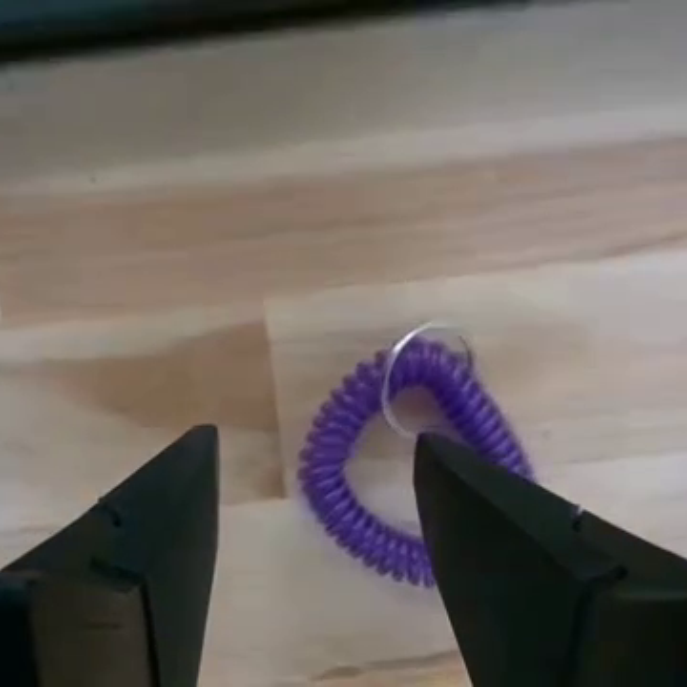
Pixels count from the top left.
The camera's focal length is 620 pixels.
Is the purple spring keychain on the gripper's right or left side? Use a full sentence.
=> Measured against the claw, the purple spring keychain lies right.
Looking at this photo, what's the depth of the purple spring keychain, in cm? No need to be exact. Use a full sentence.
=> Measured from the camera, the purple spring keychain is 14cm away.
